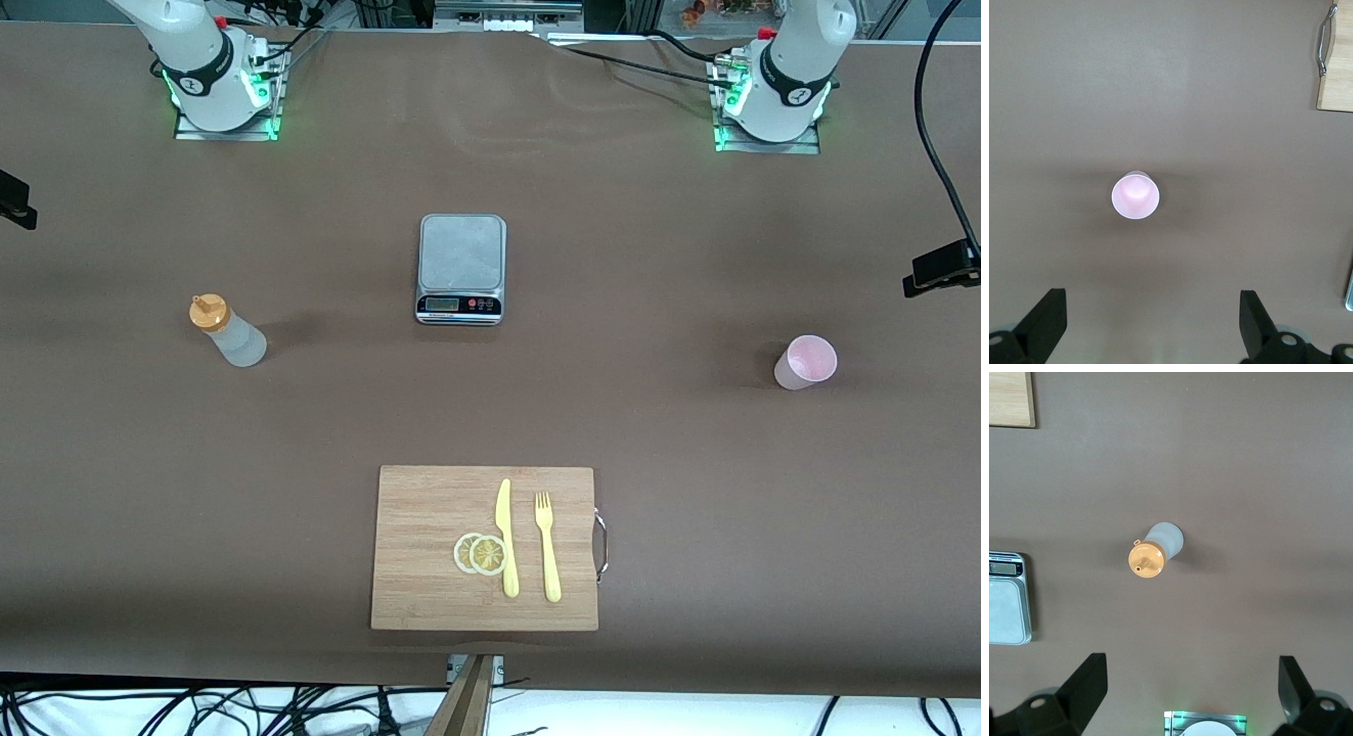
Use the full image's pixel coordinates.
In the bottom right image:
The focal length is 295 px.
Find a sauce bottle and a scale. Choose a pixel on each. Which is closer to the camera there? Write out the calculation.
Sauce bottle: at (1153, 551), depth: about 42.8 cm
Scale: at (996, 608), depth: about 59.5 cm
Comparison: 42.8 < 59.5
Closer to the camera: sauce bottle
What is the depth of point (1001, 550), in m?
0.600
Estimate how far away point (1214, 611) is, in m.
0.623
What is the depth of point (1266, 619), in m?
0.625
